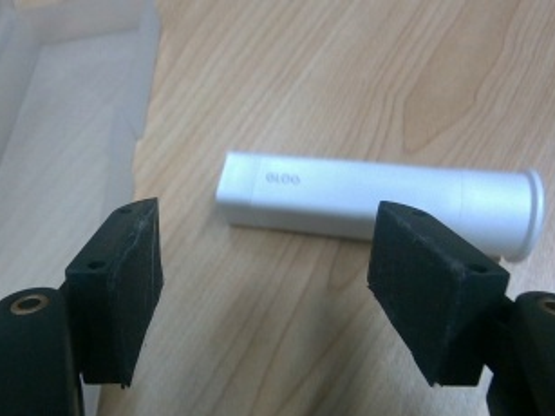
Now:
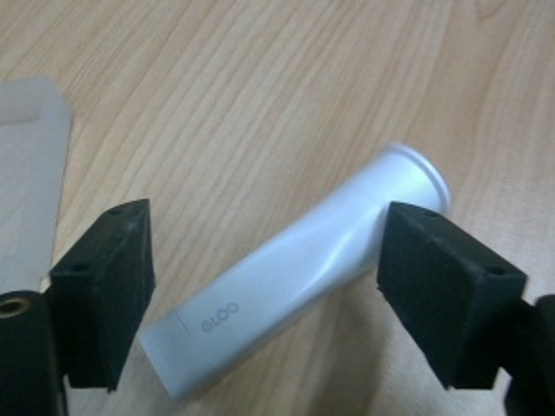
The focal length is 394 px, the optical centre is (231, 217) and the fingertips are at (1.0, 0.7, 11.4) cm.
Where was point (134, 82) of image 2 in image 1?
[213, 1]
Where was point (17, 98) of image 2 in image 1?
[120, 10]
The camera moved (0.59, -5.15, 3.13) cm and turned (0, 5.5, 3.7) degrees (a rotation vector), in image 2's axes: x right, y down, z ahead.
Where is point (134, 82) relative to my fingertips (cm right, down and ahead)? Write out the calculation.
In image 1: (213, 1)
Lens distortion: small
Without the rotation = (213, 1) rotated by (0, -5.5, -3.7) degrees = (161, 2)
Disparity in y = 2 − 82 = -80 px
Pixels from centre = 2 − 217 = -215 px
Depth = (focal length × move down − pixels from centre × move ahead) ÷ disparity = (394 × (-5.15) − (-215) × 3.13) ÷ (-80) = (-2029.1 − (-672.95)) ÷ (-80) = -1356.15 ÷ (-80) = 17.0 cm
Right of the camera = (x − centre x) × depth ÷ focal length = (134 − 231) × 17.0 ÷ 394 = -4.2 cm
Down from the camera = (y − centre y) × depth ÷ focal length = (82 − 217) × 17.0 ÷ 394 = -5.8 cm
Offset = (right, down, depth) − fingertips = (-4.2, -5.8, 17.0) − (1.0, 0.7, 11.4) = (-5.2, -6.5, 5.6) cm
Would the fingertips close on that exact spot? no
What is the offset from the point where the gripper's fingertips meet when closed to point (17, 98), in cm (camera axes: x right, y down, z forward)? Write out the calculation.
In image 1: (120, 10)
Lens distortion: small
Without the rotation = (120, 10) rotated by (0, -5.5, -3.7) degrees = (64, 12)
Disparity in y = 12 − 98 = -86 px
Pixels from centre = 12 − 217 = -205 px
Depth = (focal length × move down − pixels from centre × move ahead) ÷ disparity = (394 × (-5.15) − (-205) × 3.13) ÷ (-86) = (-2029.1 − (-641.65)) ÷ (-86) = -1387.45 ÷ (-86) = 16.1 cm
Right of the camera = (x − centre x) × depth ÷ focal length = (17 − 231) × 16.1 ÷ 394 = -8.7 cm
Down from the camera = (y − centre y) × depth ÷ focal length = (98 − 217) × 16.1 ÷ 394 = -4.9 cm
Offset = (right, down, depth) − fingertips = (-8.7, -4.9, 16.1) − (1.0, 0.7, 11.4) = (-9.7, -5.6, 4.7) cm
Would the fingertips close on that exact spot? no
